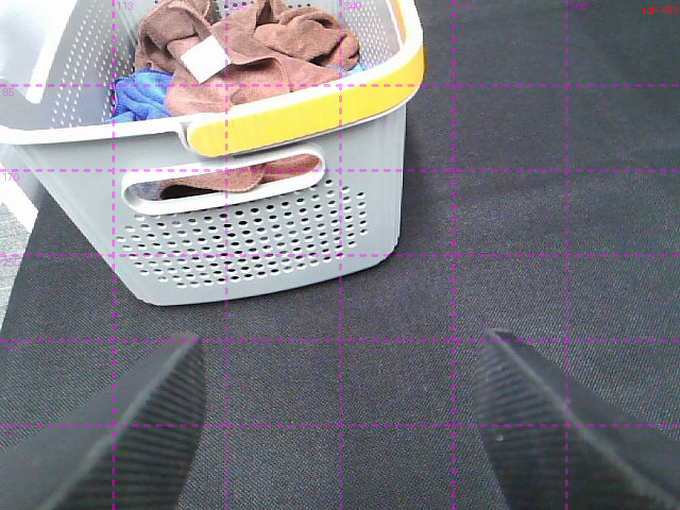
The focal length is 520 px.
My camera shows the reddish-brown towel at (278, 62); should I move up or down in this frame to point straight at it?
up
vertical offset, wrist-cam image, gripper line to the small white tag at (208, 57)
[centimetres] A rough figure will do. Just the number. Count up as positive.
+5
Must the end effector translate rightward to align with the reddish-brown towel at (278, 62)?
no
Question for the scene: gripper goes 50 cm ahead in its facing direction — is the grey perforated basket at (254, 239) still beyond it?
no
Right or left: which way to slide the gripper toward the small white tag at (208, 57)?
left
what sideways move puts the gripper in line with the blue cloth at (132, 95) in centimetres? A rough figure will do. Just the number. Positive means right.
-18
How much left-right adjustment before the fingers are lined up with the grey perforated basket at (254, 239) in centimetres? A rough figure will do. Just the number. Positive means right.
-6
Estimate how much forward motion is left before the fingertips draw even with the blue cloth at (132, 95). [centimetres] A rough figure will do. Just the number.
40
